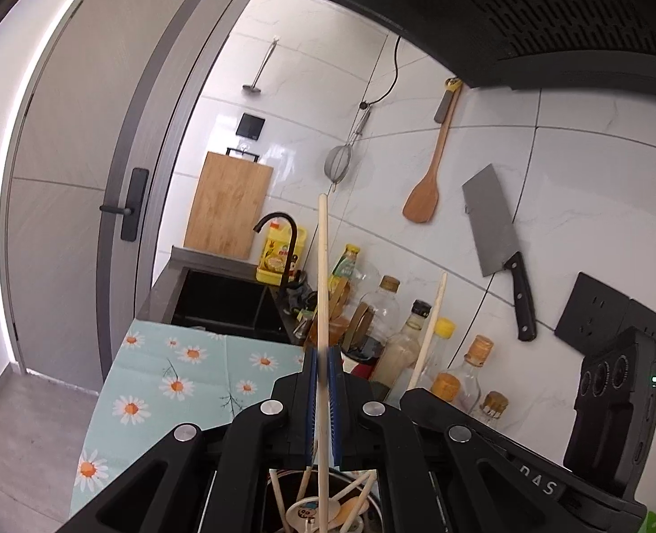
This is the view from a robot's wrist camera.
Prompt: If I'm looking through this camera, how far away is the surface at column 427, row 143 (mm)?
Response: 584 mm

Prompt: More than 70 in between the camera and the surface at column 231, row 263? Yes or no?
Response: no

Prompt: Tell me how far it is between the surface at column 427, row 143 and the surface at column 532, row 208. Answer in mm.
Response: 333 mm

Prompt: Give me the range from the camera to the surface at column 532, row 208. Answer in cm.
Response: 32.9 cm

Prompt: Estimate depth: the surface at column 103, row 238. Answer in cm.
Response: 82.3 cm

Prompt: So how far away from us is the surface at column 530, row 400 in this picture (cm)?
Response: 26.5 cm

